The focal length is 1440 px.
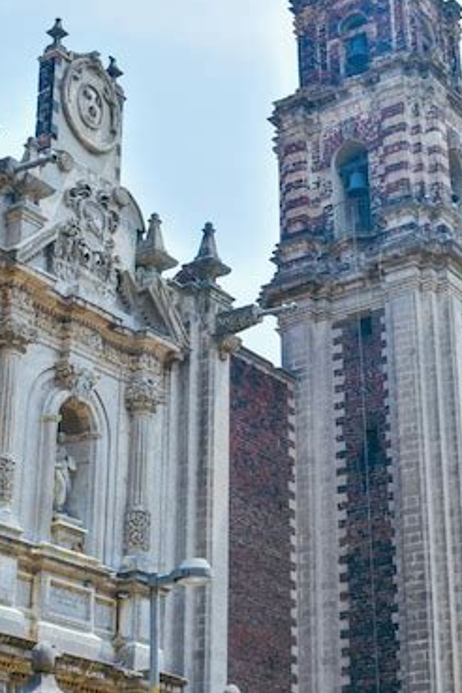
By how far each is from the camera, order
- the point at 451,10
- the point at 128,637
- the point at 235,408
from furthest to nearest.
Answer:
the point at 451,10
the point at 235,408
the point at 128,637

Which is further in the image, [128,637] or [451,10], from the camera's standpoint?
[451,10]

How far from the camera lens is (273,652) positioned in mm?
27334

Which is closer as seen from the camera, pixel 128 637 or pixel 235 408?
pixel 128 637

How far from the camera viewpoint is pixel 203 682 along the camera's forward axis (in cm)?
2337

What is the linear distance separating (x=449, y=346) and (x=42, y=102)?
10088 mm

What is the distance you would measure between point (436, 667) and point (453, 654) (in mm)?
419

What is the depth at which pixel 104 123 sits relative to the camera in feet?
82.3

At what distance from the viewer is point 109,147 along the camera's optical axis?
25.0 m

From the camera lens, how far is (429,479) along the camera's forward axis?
28.1 m

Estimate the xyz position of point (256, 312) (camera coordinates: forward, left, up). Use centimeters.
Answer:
(2618, -46, 62)

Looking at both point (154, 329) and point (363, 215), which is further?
point (363, 215)

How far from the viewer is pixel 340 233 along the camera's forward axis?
31811 millimetres

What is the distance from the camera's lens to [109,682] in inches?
853

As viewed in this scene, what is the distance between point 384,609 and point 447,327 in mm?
5907

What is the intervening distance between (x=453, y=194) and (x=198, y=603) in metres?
13.0

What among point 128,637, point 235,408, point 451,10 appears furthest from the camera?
point 451,10

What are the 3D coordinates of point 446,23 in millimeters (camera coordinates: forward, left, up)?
(35597, -5317, 7992)

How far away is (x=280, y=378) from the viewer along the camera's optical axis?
98.5ft

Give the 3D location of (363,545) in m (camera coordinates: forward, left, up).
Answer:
(28.71, -2.64, -3.97)

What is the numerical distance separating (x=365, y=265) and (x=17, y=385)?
10.8 metres

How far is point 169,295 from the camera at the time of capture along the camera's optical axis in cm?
2532

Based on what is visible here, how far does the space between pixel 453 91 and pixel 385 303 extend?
632 centimetres
